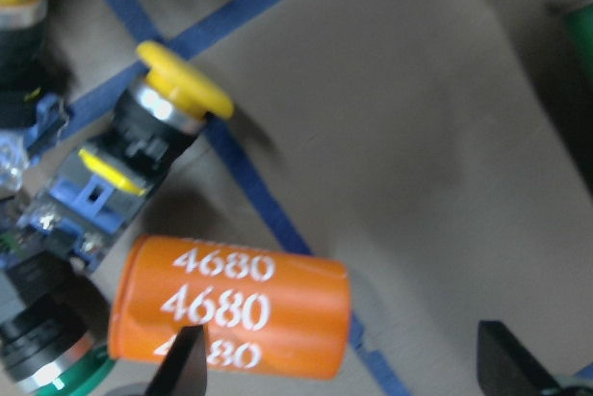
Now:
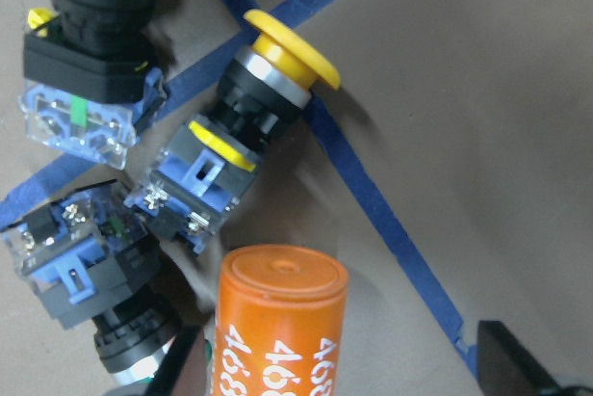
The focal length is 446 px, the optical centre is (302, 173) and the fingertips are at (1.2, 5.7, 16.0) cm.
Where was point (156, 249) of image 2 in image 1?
[56, 263]
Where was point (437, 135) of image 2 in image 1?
[336, 157]
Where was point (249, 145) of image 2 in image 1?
[140, 170]
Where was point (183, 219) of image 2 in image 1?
[76, 239]
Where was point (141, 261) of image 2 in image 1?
[39, 275]
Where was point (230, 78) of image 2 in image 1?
[121, 107]
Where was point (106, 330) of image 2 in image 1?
[6, 341]
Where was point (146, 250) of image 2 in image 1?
[44, 265]
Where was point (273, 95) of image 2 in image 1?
[162, 125]
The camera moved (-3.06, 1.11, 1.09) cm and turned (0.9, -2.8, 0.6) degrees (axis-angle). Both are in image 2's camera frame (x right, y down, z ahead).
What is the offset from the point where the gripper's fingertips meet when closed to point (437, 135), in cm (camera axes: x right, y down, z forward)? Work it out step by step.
Same point in image 1: (336, 157)
Lens distortion: small
Corrected for the turn = (336, 157) rotated by (-0.9, 2.8, -0.6) degrees = (358, 163)
Parallax in x = 358 - 437 = -79 px
Pixels from centre = 358 - 302 = 56 px
Depth = (focal length · move right - pixels from centre · move ahead) / parallax = (446 · (-3.06) - 56 · 1.09) / (-79) = (-1364.76 - 61.04) / (-79) = -1425.8 / (-79) = 18.0 cm
Right of the camera = (x - centre x) · depth / focal length = (437 - 302) · 18.0 / 446 = 5.4 cm
Down from the camera = (y - centre y) · depth / focal length = (135 - 173) · 18.0 / 446 = -1.5 cm
From the fingertips = (right, down, depth) - fingertips = (5.4, -1.5, 18.0) - (1.2, 5.7, 16.0) = (4.2, -7.2, 2.0) cm
Would the fingertips close on that exact spot? no
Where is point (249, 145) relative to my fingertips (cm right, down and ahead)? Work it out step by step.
Same point in image 1: (140, 170)
Lens distortion: small
Corrected for the turn = (140, 170) rotated by (-0.9, 2.8, -0.6) degrees = (164, 179)
Parallax in x = 164 - 249 = -85 px
Pixels from centre = 164 - 302 = -138 px
Depth = (focal length · move right - pixels from centre · move ahead) / parallax = (446 · (-3.06) - (-138) · 1.09) / (-85) = (-1364.76 - (-150.42)) / (-85) = -1214.34 / (-85) = 14.3 cm
Right of the camera = (x - centre x) · depth / focal length = (249 - 302) · 14.3 / 446 = -1.7 cm
Down from the camera = (y - centre y) · depth / focal length = (145 - 173) · 14.3 / 446 = -0.9 cm
From the fingertips = (right, down, depth) - fingertips = (-1.7, -0.9, 14.3) - (1.2, 5.7, 16.0) = (-2.9, -6.6, -1.7) cm
Would the fingertips close on that exact spot? no
